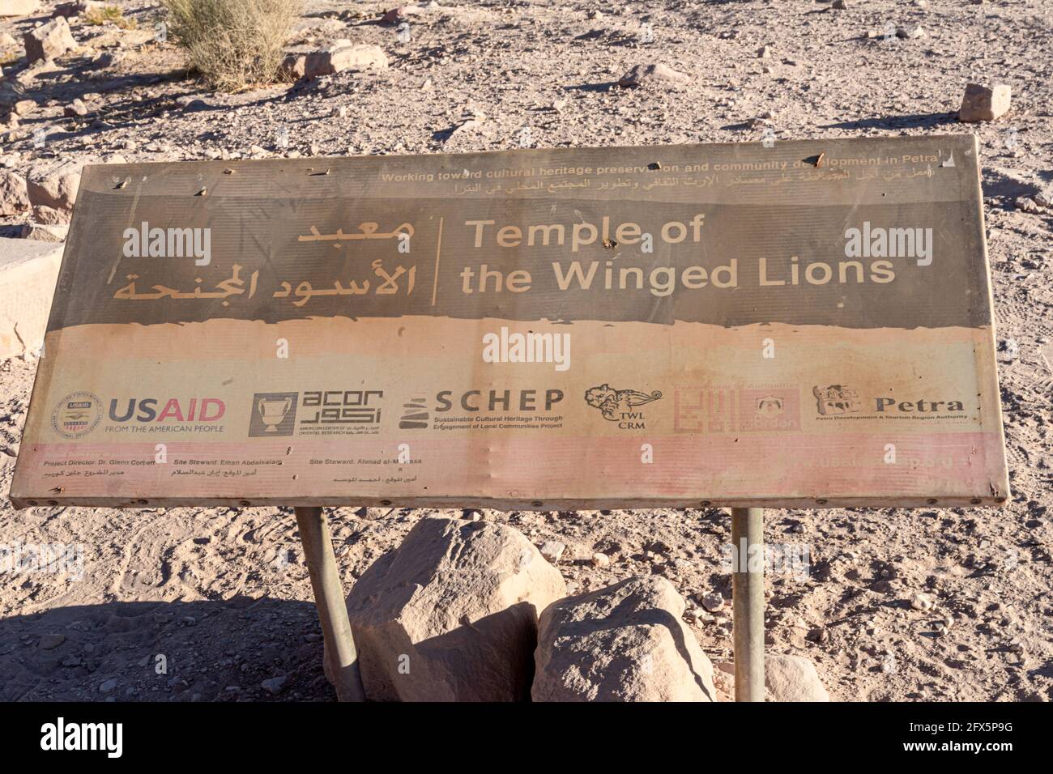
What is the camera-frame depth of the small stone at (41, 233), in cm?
688.7
